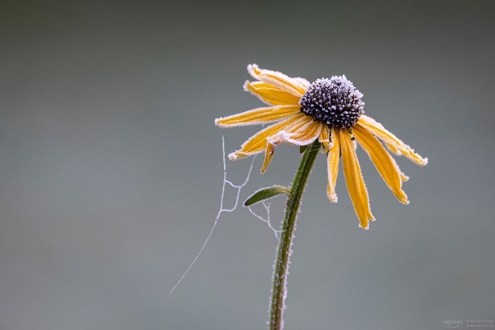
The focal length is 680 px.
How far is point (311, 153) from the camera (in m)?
0.168
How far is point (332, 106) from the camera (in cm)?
17.4
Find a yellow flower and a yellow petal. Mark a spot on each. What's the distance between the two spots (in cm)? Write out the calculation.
Yellow flower: at (324, 125), depth ≈ 17.6 cm
Yellow petal: at (355, 180), depth ≈ 16.8 cm
Gap across the image ≈ 1.6 cm
Depth gap = 17.6 − 16.8 = 0.8 cm
Straight-line distance = √(gap across the image² + depth gap²) = √(1.6² + 0.8²) = 1.8 cm
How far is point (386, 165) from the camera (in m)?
0.175
